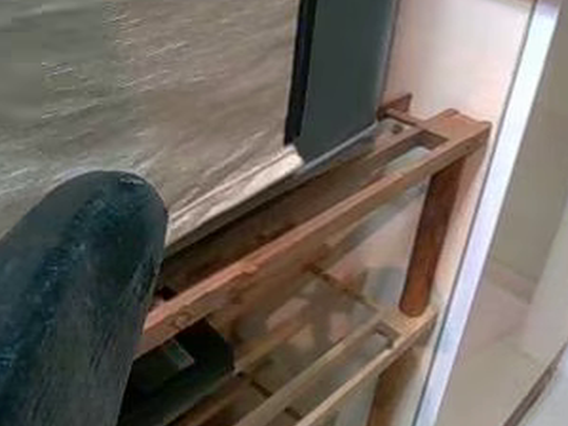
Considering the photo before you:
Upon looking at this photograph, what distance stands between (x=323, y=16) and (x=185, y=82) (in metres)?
0.095

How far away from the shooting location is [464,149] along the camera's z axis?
542mm

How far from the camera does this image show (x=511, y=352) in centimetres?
84.9

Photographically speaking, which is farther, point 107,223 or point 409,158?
point 409,158

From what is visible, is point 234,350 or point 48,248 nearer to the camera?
point 48,248

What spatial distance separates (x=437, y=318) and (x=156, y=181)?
402mm

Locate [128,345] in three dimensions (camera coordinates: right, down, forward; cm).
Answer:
(-1.8, 1.5, 9.4)

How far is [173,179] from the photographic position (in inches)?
13.06

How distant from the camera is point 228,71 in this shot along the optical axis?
0.330 meters

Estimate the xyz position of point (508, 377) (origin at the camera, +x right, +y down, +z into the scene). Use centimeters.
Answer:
(25.6, 18.7, 88.3)

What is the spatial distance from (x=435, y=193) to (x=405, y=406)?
0.247 meters

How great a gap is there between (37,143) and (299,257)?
18.2 centimetres

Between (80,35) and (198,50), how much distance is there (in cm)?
5.9

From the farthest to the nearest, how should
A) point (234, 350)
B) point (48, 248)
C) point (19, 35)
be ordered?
point (234, 350) → point (19, 35) → point (48, 248)

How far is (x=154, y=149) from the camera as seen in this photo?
31.4cm

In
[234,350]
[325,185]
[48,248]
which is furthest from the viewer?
[234,350]

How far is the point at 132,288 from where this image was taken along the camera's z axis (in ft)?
0.304

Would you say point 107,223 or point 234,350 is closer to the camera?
point 107,223

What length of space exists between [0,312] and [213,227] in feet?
1.023

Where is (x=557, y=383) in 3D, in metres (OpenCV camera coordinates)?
(0.405, 0.251, 1.139)

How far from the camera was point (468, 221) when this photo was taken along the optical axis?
60.1cm

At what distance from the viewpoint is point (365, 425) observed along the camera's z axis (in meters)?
0.742

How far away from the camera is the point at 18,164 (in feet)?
0.867
